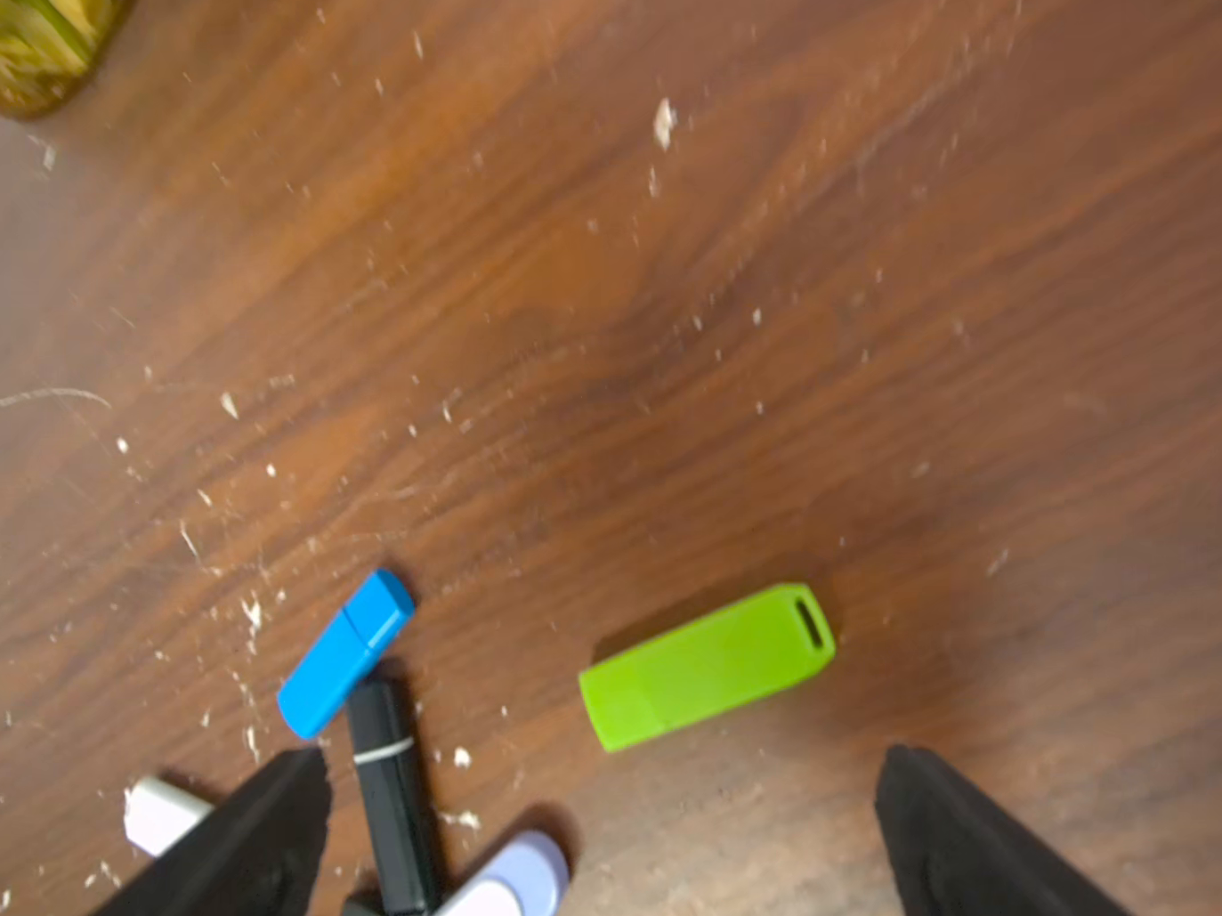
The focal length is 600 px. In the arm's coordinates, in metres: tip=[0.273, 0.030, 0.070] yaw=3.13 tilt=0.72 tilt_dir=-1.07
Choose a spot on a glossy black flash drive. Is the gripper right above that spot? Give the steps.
Glossy black flash drive: pixel (383, 725)
Spot straight below the gripper: (680, 711)
Gap right in the picture ≈ -0.086 m
Gap up in the picture ≈ -0.013 m
Picture right, in the arm's axes = (cos(yaw), sin(yaw)) = (cos(3.13), sin(3.13)) = (-1.000, 0.012)
Picture up, in the arm's axes = (-sin(yaw), cos(yaw)) = (-0.012, -1.000)
Move = gap right × picture right + gap up × picture up = -0.086 × (-1.000, 0.012) + (-0.013) × (-0.012, -1.000) = (0.086, 0.012) m
Goal = tip + move = (0.273, 0.030) + (0.086, 0.012) = (0.359, 0.042) m
Length of the move = √(0.086² + 0.012²) = 0.087 m
Lined up (within 0.02 m)? 0.087 ≥ 0.02, so no
